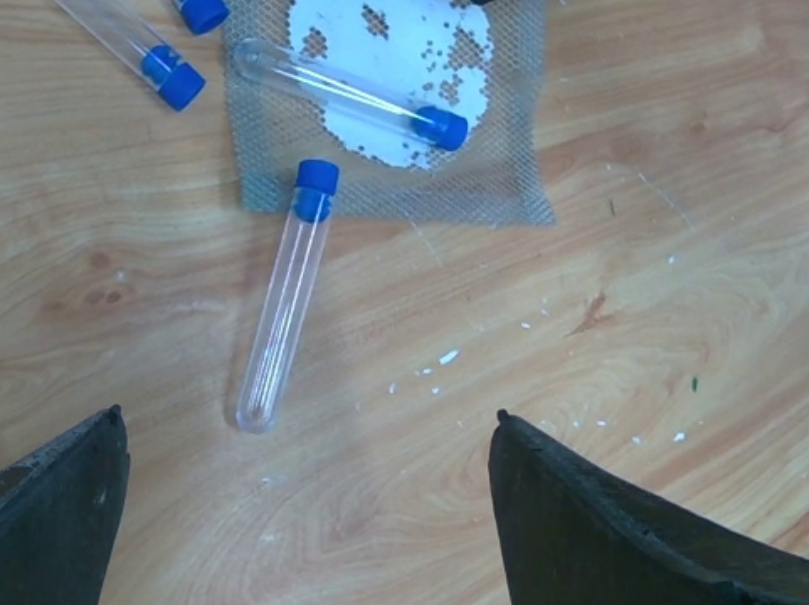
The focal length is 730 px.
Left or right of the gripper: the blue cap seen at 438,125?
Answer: Right.
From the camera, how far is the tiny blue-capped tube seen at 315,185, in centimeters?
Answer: 22.0cm.
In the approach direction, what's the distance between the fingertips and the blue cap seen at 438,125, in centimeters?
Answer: 13.6cm.
